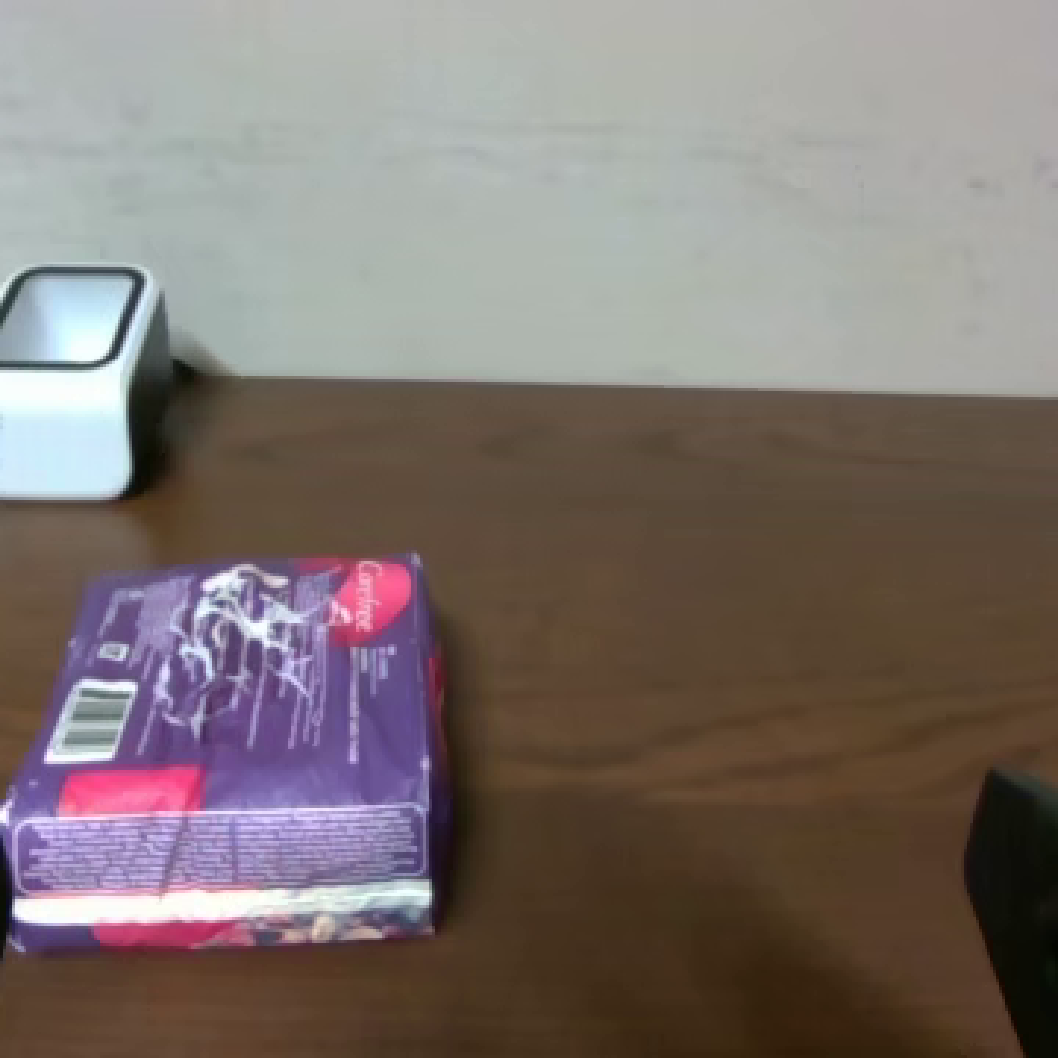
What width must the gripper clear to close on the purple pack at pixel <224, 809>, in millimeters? Maybe 111 millimeters.
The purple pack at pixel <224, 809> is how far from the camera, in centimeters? 24.3 centimeters, roughly.
